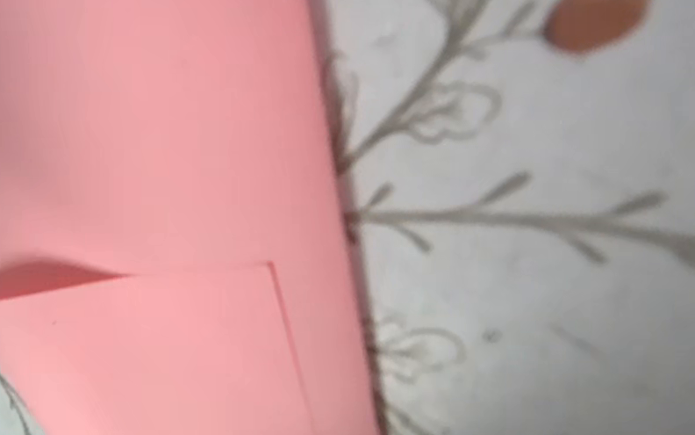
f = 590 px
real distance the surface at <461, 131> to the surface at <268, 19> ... 2.6 centimeters
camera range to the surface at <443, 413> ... 6.9 centimeters
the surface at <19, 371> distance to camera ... 11.4 centimeters
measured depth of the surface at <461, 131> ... 6.4 centimeters
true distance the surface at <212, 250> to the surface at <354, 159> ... 2.4 centimeters
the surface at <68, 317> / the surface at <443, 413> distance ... 6.7 centimeters
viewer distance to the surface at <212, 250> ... 7.9 centimeters
